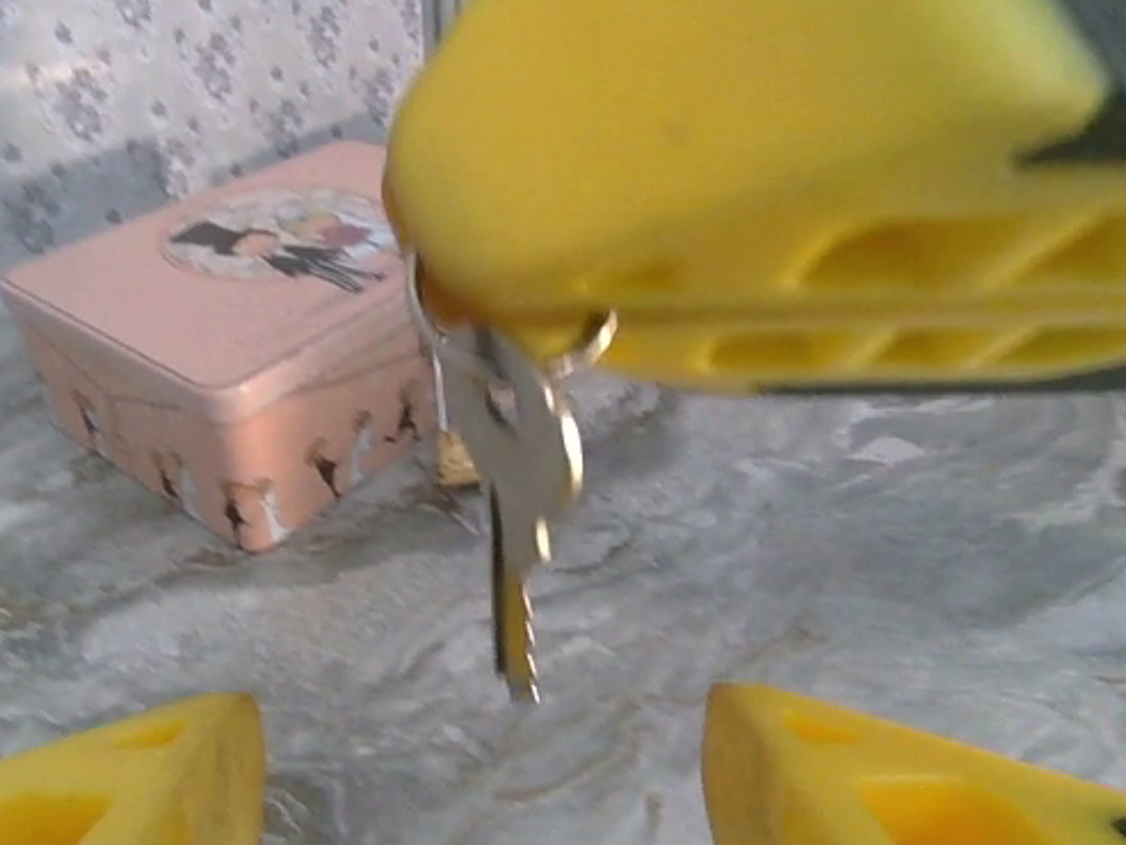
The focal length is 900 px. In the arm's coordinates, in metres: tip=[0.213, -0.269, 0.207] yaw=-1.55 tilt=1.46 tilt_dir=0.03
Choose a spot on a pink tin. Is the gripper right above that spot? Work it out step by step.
Pink tin: pixel (222, 343)
Spot straight below the gripper: (478, 738)
Error right in the image ≈ -0.107 m
Error up in the image ≈ 0.262 m
Image right, in the arm's axes = (cos(yaw), sin(yaw)) = (cos(-1.55), sin(-1.55)) = (0.021, -1.000)
Image up, in the arm's axes = (-sin(yaw), cos(yaw)) = (1.000, 0.021)
Move = error right × image right + error up × image up = -0.107 × (0.021, -1.000) + 0.262 × (1.000, 0.021) = (0.260, 0.113) m
Goal = tip + move = (0.213, -0.269) + (0.260, 0.113) = (0.473, -0.156) m
Distance to move = √(0.260² + 0.113²) = 0.283 m
Lined up (within 0.02 m)? 0.283 ≥ 0.02, so no
